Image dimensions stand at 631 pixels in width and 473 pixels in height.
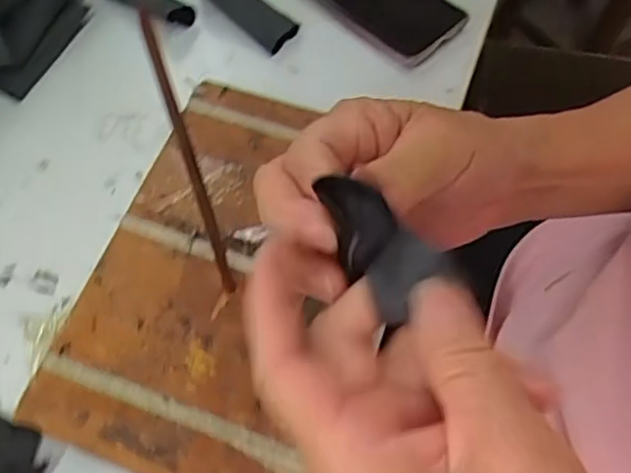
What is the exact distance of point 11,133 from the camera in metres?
0.451

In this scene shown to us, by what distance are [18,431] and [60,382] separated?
3.5cm

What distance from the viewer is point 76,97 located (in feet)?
1.525

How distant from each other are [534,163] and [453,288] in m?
0.115

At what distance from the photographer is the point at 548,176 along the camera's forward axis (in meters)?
0.292

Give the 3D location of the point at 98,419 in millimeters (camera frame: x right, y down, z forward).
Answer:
(-126, 105, 353)

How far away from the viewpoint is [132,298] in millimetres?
386

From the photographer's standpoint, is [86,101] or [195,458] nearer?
[195,458]

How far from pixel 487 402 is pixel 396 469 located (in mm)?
30

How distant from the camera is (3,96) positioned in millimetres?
465

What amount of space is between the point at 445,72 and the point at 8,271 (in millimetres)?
359

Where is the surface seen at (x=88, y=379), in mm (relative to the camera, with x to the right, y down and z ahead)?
(-137, 85, 362)

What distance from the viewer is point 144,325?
0.379 metres

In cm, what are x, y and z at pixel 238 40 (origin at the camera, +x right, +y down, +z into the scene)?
(-6.6, -16.6, 50.3)

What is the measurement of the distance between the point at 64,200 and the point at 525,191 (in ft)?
1.034

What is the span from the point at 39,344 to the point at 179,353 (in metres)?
0.088

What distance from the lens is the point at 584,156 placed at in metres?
0.301

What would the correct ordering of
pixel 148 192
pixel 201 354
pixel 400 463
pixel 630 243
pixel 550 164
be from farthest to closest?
pixel 148 192, pixel 201 354, pixel 630 243, pixel 550 164, pixel 400 463

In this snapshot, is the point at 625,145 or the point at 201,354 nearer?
the point at 625,145

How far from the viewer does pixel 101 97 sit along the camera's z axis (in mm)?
468

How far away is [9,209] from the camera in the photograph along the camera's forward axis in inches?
16.87

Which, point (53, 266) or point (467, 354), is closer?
point (467, 354)

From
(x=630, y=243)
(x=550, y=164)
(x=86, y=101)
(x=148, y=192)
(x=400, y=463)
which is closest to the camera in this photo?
(x=400, y=463)
